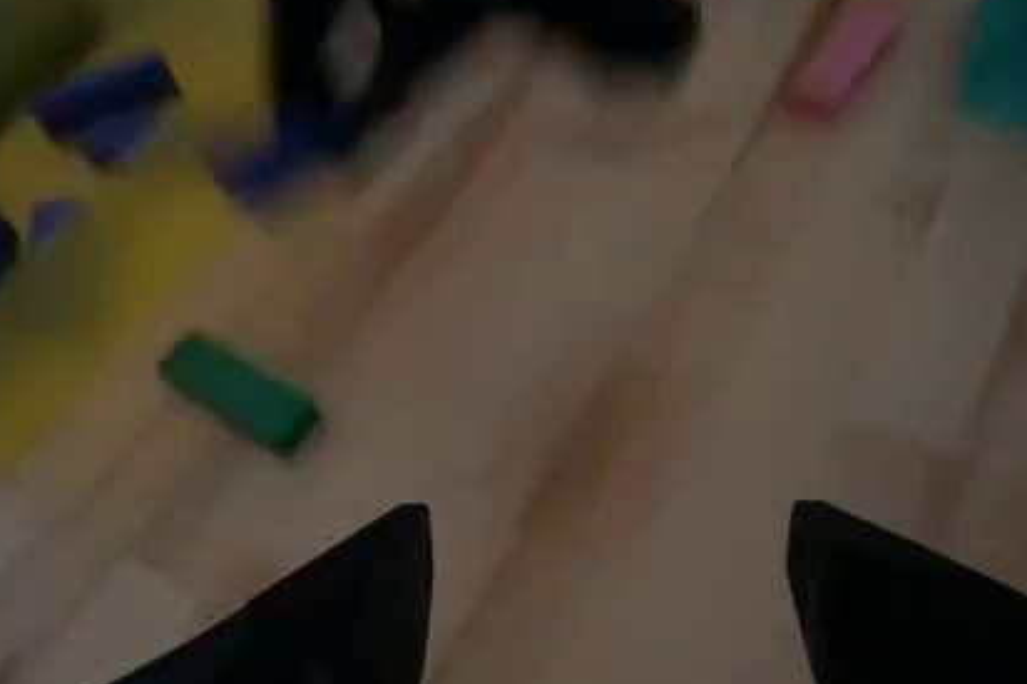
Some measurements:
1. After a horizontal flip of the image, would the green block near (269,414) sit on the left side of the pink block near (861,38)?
No.
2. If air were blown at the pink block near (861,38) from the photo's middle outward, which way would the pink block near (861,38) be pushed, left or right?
Right.
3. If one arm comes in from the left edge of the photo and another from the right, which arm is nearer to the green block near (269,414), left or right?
Left.
